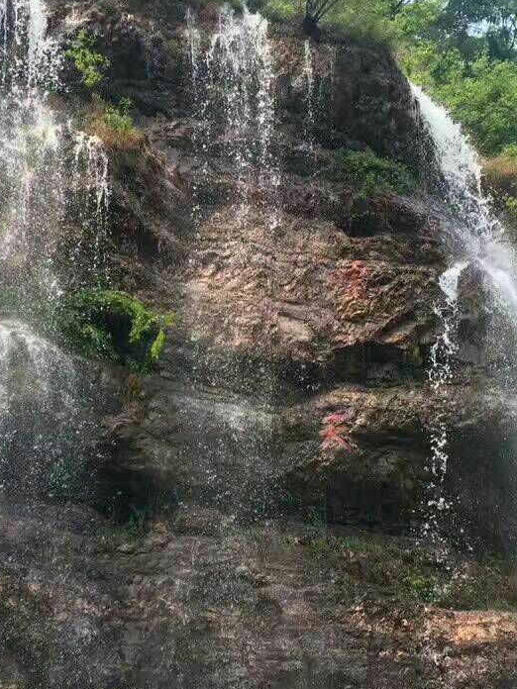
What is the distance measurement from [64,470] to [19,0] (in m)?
11.2

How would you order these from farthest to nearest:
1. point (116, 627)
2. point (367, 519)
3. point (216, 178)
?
1. point (216, 178)
2. point (367, 519)
3. point (116, 627)

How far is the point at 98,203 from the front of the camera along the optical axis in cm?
1567

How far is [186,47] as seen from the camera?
19710 mm

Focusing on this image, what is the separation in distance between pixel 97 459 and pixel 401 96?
11979 millimetres

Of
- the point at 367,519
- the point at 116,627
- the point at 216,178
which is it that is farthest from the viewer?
the point at 216,178

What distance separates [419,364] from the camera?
15439mm

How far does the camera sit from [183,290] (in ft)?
52.1

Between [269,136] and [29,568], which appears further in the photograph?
[269,136]

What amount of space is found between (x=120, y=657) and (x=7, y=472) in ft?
10.1

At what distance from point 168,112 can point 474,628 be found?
39.2 feet

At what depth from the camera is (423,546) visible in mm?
14055

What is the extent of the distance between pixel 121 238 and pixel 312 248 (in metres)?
3.52

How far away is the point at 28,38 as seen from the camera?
1881 centimetres

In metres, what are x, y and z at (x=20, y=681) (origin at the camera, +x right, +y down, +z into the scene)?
(-3.02, 4.27, 11.05)

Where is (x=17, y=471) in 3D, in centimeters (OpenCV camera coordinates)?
(-343, 181, 1265)

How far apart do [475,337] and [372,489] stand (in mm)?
3809

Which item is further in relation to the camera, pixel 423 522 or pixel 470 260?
pixel 470 260

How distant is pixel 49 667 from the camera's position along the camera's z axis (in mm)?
11245

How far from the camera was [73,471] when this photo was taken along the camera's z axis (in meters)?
12.9

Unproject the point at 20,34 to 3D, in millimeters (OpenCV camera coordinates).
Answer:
(-4825, -6245, 18818)

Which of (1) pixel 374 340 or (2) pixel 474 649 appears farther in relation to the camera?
(1) pixel 374 340

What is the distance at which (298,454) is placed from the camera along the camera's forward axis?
1396cm
